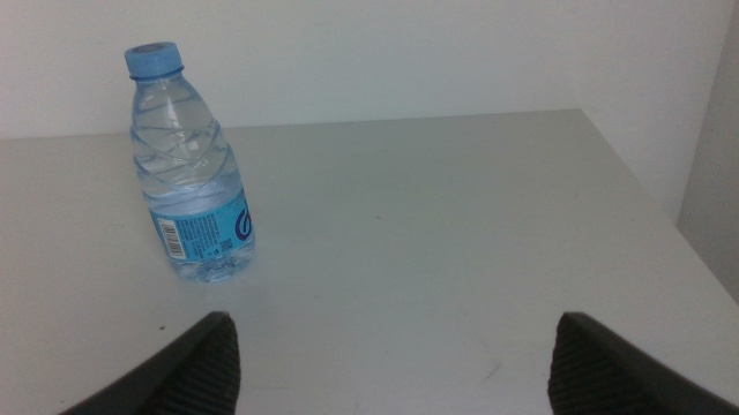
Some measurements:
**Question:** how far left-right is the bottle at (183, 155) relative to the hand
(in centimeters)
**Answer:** 12.6 cm left.

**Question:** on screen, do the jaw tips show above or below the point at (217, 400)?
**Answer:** Above.

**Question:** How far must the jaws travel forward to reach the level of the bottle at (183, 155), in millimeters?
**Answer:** 224 mm.

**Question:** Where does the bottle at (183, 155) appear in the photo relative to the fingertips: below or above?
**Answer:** Above.

